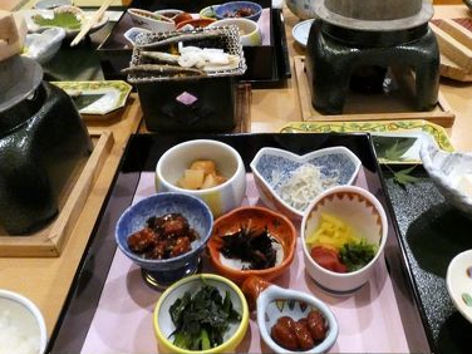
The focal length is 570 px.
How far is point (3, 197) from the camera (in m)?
0.503
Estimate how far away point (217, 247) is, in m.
0.508
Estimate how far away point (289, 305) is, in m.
0.452
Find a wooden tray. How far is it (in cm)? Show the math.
Pixel: (368, 106)
Edge pixels: (298, 92), (453, 119)
Apparent size = √((453 - 298)² + (119 - 92)²) = 157 px
Actual size ≈ 19.5 cm
Depth = focal length · actual size / apparent size = 570 · 19.5 / 157 = 70.8 cm
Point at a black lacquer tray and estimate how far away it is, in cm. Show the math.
Pixel: (255, 57)
Edge pixels: (112, 29), (285, 42)
Apparent size = √((285 - 112)² + (42 - 29)²) = 173 px
Actual size ≈ 23.1 cm
Depth = focal length · actual size / apparent size = 570 · 23.1 / 173 = 76.1 cm
